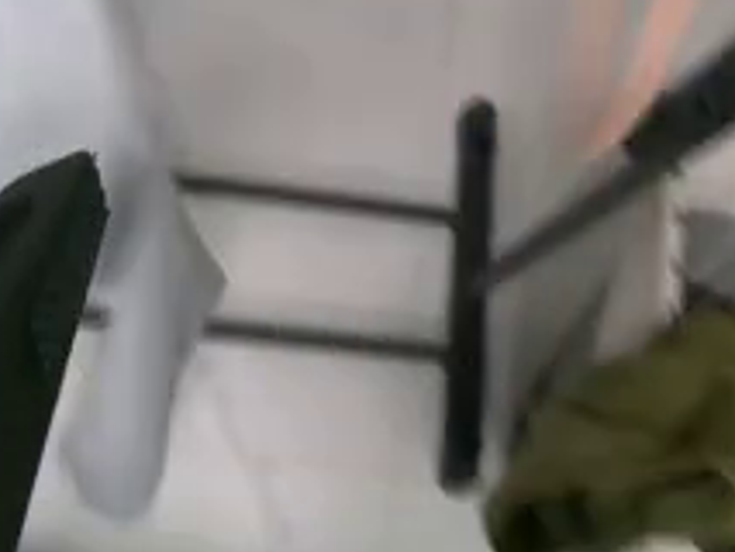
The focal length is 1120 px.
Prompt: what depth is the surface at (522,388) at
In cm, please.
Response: Roughly 115.0cm from the viewpoint.

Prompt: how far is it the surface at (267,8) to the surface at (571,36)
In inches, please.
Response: Around 13.4in.

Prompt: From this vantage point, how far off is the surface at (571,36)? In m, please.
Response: Depth: 1.245m.

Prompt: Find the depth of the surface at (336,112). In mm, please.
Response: 1173mm.

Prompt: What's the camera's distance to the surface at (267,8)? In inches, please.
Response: About 46.5in from the camera.

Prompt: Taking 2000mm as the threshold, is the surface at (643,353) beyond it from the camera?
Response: nope

